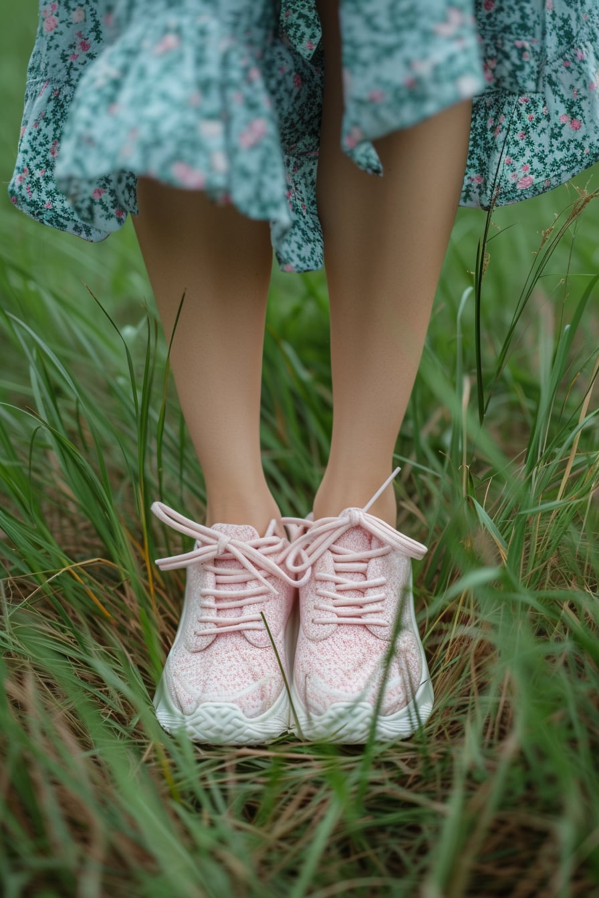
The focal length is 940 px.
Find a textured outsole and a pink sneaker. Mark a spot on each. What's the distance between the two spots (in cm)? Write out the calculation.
Textured outsole: at (363, 711), depth ≈ 63.8 cm
Pink sneaker: at (358, 629), depth ≈ 69.8 cm
Difference across the image ≈ 4.4 cm
Depth difference = 69.8 − 63.8 = 6.0 cm
Total distance = √(difference across the image² + depth difference²) = √(4.4² + 6.0²) = 7.4 cm
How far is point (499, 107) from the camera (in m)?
0.717
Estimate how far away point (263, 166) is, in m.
0.567
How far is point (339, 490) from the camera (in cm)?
72.8
